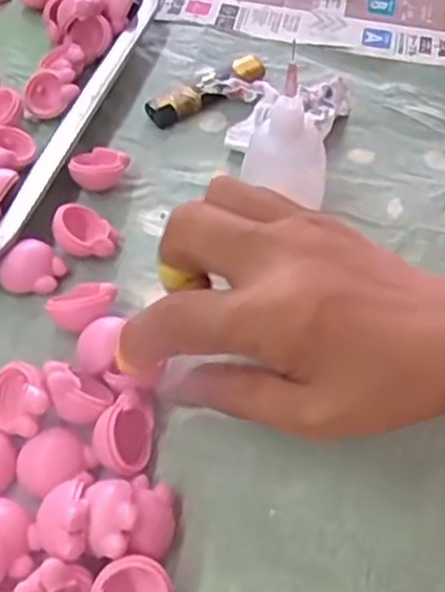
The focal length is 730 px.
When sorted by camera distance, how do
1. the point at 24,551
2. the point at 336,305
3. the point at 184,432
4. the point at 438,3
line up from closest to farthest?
the point at 336,305
the point at 24,551
the point at 184,432
the point at 438,3

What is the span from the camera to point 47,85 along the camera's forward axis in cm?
42.2

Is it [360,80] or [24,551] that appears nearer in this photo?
[24,551]

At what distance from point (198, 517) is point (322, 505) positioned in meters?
0.05

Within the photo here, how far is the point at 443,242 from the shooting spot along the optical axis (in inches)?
15.26

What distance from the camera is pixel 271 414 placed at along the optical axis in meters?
0.30

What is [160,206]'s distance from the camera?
0.40 meters

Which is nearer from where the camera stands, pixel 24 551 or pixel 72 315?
pixel 24 551

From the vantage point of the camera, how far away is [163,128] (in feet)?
1.40

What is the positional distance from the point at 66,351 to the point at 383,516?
162mm

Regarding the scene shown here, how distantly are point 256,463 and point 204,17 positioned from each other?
0.31 metres

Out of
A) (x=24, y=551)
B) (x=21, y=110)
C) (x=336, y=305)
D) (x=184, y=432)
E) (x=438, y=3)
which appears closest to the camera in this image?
(x=336, y=305)

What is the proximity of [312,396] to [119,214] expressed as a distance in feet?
0.55

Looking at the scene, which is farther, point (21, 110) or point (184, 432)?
point (21, 110)

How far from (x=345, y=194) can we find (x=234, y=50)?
13.4cm

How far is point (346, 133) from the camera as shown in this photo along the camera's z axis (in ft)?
1.40

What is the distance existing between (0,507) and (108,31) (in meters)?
0.29

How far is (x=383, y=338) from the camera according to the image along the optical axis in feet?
0.90

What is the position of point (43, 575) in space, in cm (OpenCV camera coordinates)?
(-6.3, 9.8, 27.9)

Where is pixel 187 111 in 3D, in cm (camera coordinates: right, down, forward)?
(-2.1, -11.1, 42.7)

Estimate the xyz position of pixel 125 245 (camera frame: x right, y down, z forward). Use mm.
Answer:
(-51, -28, 388)

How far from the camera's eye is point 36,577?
0.28m

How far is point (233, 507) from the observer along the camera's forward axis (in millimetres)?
319
